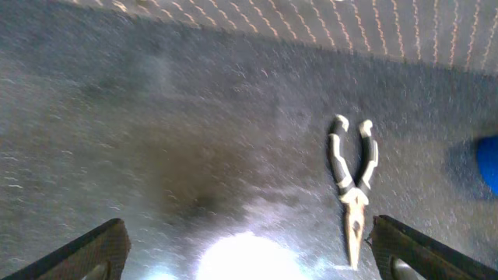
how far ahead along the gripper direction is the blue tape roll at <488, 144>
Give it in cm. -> Approximately 24.9 cm.
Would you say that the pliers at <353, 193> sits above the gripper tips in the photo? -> Yes.
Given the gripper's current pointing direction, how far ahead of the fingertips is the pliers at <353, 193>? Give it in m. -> Approximately 0.161 m.
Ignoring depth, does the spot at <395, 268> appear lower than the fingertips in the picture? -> Yes.
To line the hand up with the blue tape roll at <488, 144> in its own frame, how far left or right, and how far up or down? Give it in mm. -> 314 mm right, 81 mm down.
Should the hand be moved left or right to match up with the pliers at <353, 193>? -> Right.
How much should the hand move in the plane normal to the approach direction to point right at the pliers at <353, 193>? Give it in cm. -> 11.2 cm right, 10.3 cm down.
